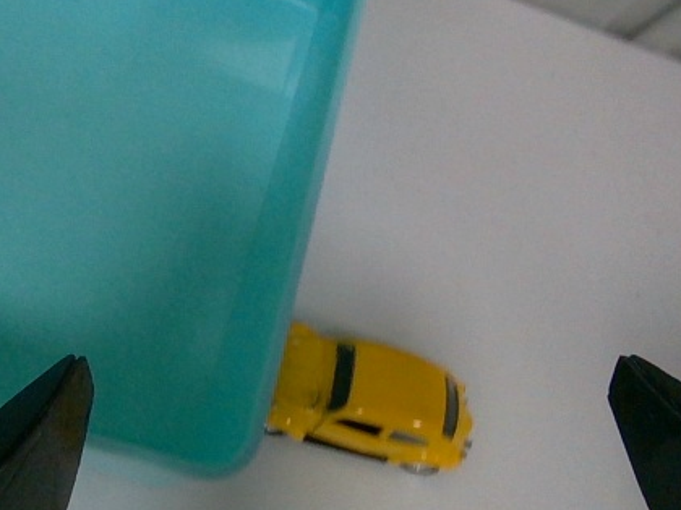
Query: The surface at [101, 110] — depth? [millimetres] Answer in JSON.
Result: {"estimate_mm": 322}
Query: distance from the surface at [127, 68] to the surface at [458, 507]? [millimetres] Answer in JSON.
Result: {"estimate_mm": 274}
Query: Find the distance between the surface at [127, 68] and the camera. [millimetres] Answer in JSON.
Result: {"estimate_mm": 340}
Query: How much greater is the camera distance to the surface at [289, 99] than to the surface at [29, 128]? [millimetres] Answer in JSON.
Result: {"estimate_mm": 65}
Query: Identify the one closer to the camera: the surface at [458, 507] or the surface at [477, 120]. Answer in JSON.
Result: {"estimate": "surface at [458, 507]"}
